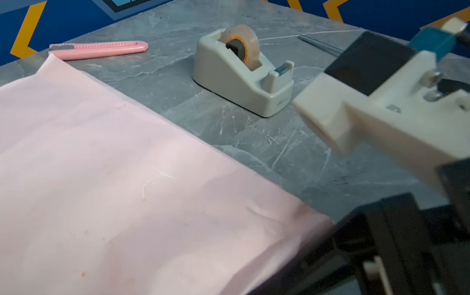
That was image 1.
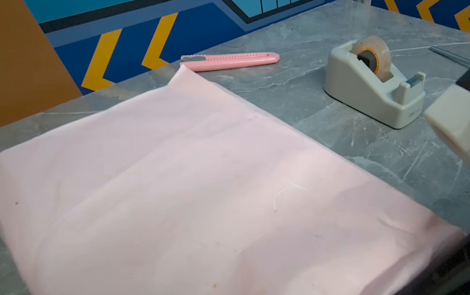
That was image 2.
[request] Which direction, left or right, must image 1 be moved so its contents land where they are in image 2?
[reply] right
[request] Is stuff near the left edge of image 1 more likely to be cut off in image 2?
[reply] no
